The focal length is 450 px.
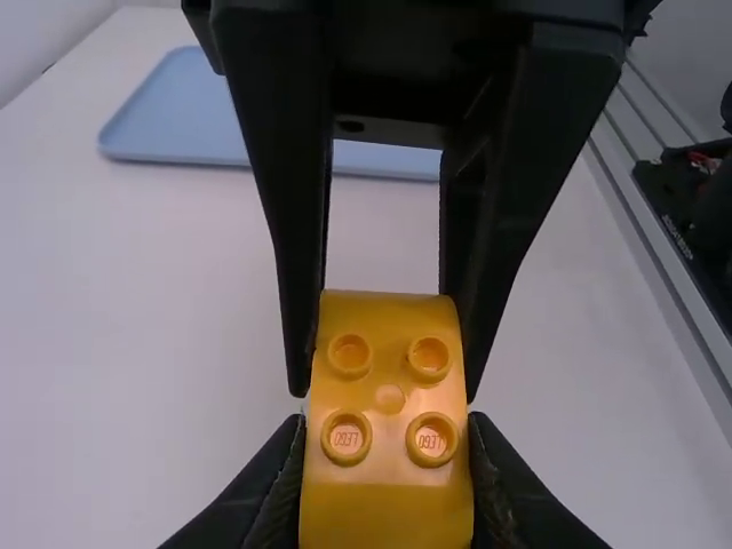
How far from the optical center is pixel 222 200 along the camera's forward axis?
417 millimetres

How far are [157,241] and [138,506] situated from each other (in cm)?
21.3

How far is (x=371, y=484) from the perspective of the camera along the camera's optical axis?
81mm

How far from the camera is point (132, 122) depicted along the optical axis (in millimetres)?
491

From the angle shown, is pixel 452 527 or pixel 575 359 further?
pixel 575 359

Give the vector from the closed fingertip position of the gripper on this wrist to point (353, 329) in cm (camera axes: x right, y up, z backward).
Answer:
(-0.5, 2.3, -0.1)

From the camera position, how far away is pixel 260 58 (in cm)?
7.5

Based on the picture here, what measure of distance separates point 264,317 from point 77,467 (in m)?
0.143

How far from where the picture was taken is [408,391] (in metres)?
0.089

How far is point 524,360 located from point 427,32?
0.910ft

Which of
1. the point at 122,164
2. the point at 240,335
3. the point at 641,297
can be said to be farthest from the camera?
the point at 122,164

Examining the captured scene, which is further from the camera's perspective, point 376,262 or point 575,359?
point 376,262

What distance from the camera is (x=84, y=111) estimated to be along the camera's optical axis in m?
0.506

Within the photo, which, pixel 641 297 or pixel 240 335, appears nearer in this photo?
pixel 240 335

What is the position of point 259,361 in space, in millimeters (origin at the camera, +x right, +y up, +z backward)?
(-81, -57, -308)

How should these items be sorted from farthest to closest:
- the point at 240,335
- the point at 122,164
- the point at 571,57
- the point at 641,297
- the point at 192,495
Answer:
the point at 122,164 > the point at 641,297 > the point at 240,335 > the point at 192,495 > the point at 571,57

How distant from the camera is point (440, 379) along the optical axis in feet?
0.296

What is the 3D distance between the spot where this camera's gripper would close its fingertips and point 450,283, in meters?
0.047

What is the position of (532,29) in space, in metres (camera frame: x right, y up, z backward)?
(0.028, 0.044, -0.079)

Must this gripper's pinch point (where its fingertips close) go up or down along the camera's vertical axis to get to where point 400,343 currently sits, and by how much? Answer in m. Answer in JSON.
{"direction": "up", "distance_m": 0.021}

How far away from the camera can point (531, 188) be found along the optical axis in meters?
0.085

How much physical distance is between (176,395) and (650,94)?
0.630 metres

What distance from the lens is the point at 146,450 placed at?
0.264 meters

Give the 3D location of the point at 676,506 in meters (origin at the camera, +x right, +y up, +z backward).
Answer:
(0.178, -0.134, -0.262)

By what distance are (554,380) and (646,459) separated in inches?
2.79

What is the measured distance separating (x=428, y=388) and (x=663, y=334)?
0.334 meters

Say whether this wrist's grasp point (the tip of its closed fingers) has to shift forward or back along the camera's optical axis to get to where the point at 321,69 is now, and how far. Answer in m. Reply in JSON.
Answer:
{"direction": "back", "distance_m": 0.018}
